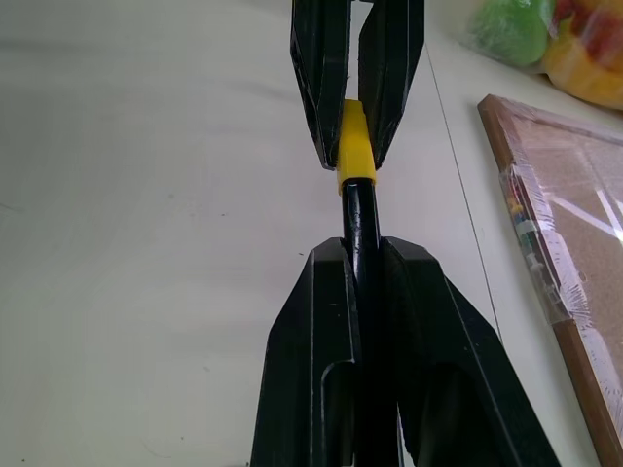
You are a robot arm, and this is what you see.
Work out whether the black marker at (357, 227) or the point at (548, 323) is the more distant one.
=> The point at (548, 323)
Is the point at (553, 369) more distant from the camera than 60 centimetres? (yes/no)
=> No
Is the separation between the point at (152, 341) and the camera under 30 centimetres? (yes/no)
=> Yes
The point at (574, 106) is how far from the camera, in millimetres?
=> 450 millimetres
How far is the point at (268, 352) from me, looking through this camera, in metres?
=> 0.065 metres
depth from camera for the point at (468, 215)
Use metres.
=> 0.304 metres
